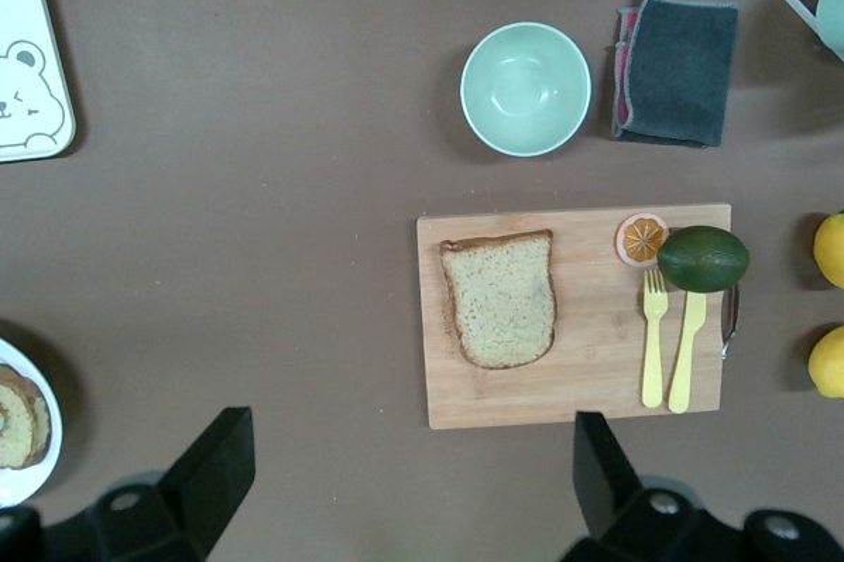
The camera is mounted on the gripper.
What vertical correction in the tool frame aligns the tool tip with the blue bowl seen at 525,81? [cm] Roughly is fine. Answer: up by 16
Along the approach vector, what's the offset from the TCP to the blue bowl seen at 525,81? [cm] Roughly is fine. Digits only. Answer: 39
